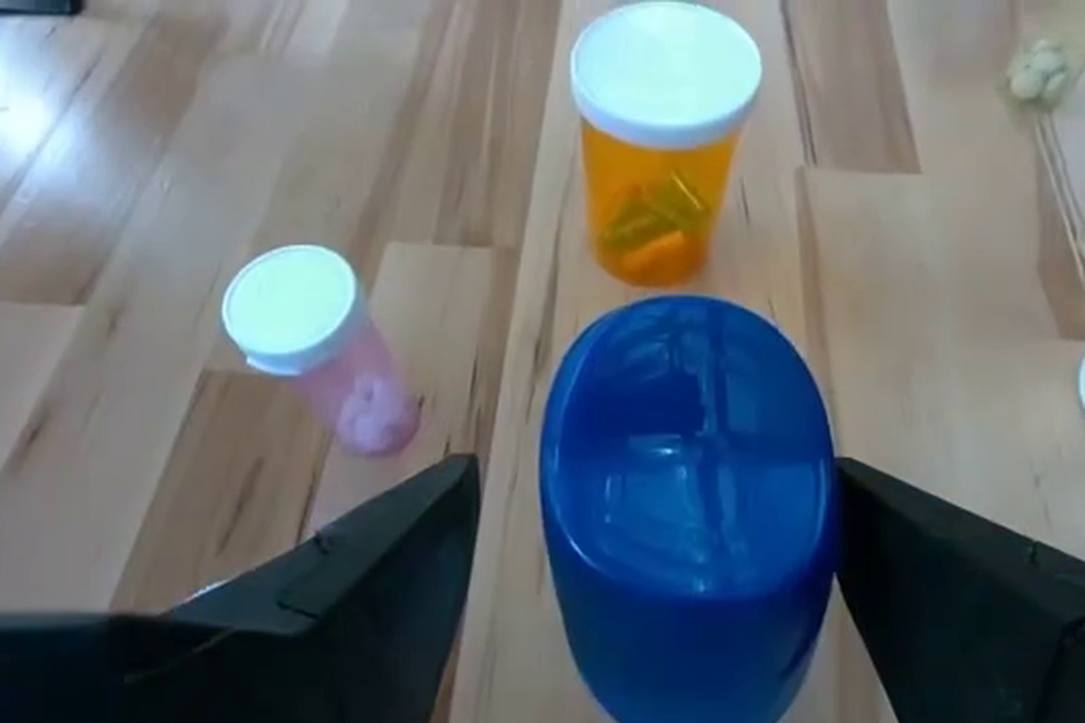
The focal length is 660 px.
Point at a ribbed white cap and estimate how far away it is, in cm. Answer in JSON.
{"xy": [665, 54], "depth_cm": 15.7}
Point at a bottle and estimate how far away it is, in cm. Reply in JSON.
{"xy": [301, 327], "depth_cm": 12.8}
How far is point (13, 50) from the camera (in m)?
0.261
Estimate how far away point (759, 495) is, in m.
0.089
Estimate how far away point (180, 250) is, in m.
0.215
